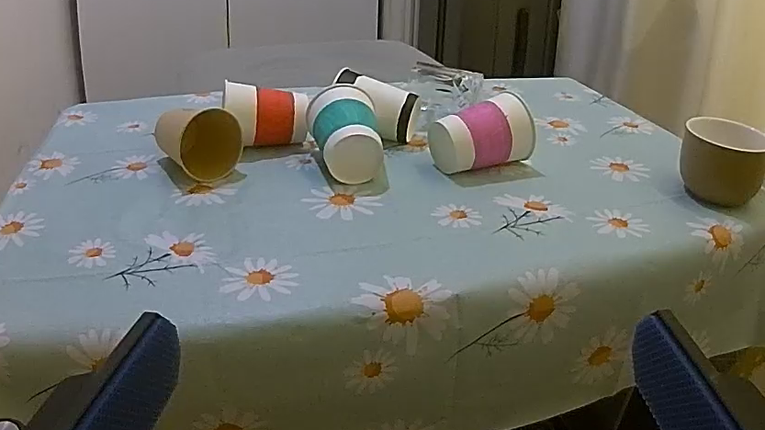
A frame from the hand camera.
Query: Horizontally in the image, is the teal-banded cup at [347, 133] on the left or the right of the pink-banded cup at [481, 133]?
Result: left
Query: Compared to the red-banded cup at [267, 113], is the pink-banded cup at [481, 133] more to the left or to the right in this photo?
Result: right
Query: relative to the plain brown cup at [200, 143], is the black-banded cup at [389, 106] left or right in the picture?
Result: right
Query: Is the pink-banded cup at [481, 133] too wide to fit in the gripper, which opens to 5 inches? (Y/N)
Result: N
